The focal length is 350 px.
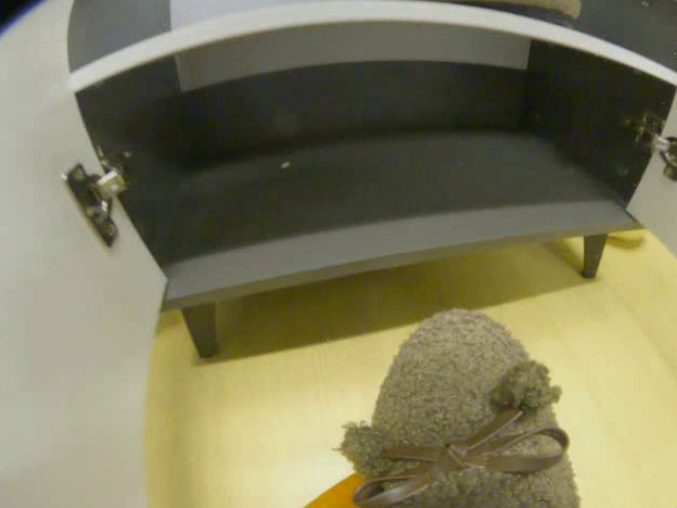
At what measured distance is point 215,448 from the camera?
25.2 cm

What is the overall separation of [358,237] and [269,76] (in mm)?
252

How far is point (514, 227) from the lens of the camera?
10.10 inches

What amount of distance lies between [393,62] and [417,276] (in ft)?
0.944

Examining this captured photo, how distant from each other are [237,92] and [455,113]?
270mm

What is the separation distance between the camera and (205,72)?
32.6 centimetres

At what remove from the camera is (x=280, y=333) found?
0.339m

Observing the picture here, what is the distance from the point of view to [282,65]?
33.6 cm

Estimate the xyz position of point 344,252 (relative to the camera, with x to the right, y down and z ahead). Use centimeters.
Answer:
(0.4, -0.2, 25.6)

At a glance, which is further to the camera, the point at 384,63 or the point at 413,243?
the point at 384,63

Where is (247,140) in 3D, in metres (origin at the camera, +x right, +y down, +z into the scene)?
(-0.116, -0.164, 0.408)

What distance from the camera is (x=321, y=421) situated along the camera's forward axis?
0.262 meters

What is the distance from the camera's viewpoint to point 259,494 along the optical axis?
21.6cm

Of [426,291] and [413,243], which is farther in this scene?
[426,291]

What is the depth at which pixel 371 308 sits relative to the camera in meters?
0.348

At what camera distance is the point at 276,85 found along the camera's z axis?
0.356 meters

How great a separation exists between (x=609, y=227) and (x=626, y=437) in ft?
0.754

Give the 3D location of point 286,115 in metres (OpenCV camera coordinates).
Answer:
(-0.066, -0.192, 0.389)

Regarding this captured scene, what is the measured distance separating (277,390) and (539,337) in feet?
0.864

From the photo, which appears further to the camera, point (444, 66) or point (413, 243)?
point (444, 66)

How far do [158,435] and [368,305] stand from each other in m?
0.268
